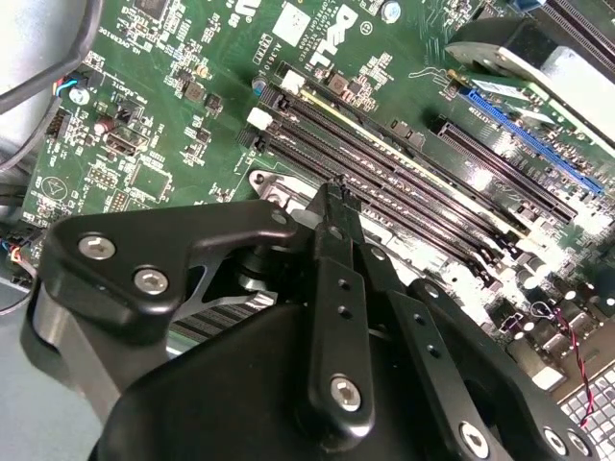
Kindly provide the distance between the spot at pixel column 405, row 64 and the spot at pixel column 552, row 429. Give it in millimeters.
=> 145 mm
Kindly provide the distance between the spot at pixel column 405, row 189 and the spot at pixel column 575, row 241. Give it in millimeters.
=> 106 mm
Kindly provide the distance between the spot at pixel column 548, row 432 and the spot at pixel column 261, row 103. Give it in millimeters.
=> 144 mm
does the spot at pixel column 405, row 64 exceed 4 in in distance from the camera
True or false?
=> true
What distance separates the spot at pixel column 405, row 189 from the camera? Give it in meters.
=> The depth is 0.190 m.
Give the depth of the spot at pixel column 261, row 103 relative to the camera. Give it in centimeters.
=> 16.0 cm from the camera.
